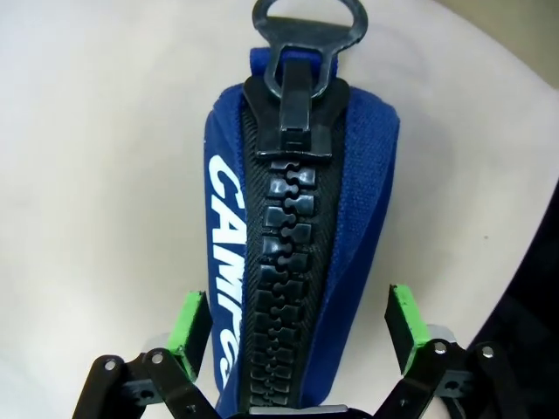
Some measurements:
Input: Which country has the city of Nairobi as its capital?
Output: Kenya
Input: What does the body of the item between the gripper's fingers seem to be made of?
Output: It seems to be made of woven fabric.
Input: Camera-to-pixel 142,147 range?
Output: Depth: 164 mm.
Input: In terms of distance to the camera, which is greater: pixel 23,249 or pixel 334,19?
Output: Pixel 23,249 is further away.
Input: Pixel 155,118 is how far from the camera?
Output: That's 159 mm.
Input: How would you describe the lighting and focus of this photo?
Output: Brightly lit, slightly soft focus
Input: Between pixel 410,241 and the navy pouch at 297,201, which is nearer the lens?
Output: That would be the navy pouch at 297,201.
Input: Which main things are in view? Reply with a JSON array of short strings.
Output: ["blue fabric pouch with a large black zipper", "black gripper fingers with green pads", "pale surface"]
